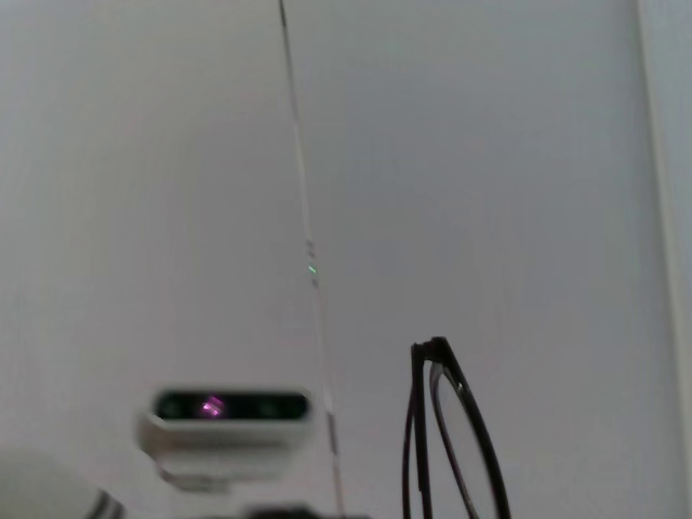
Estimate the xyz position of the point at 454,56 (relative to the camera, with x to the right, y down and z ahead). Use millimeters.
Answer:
(108, -218, 702)

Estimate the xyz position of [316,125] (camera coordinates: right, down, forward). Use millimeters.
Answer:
(-40, -146, 705)

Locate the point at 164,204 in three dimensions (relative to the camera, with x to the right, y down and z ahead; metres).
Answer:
(-0.198, -0.059, 0.691)

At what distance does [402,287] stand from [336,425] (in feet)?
0.547

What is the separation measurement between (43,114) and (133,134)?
91 mm

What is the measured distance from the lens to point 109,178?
68.5cm

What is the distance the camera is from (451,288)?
0.718m

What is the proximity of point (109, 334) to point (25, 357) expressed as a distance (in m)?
0.085

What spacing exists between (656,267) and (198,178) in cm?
49.2

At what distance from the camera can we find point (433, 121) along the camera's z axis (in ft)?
2.322

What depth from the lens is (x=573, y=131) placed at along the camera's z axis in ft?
2.327

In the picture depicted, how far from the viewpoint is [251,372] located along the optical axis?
701 millimetres

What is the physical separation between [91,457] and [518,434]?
0.456 metres

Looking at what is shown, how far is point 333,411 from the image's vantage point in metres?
0.712

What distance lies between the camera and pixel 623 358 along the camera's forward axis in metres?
0.730

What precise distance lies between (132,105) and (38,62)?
102mm

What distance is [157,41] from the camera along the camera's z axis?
0.690 m

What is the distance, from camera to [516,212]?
0.718 meters
